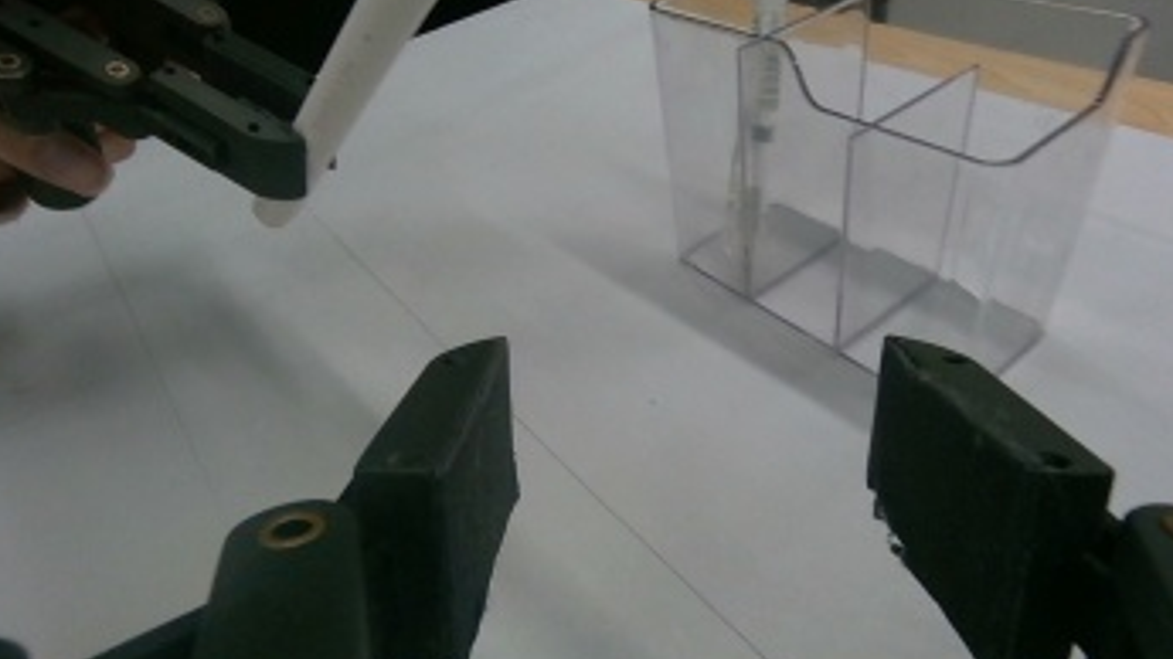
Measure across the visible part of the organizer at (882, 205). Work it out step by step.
Real size: about 13.1 cm
Opposite edges: (667, 136), (1086, 206)
Size in pixels = sqrt((1086 - 667)^2 + (206 - 136)^2) = 425 px
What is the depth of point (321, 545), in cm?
6.4
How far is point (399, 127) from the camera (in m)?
0.440
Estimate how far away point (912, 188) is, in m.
0.188
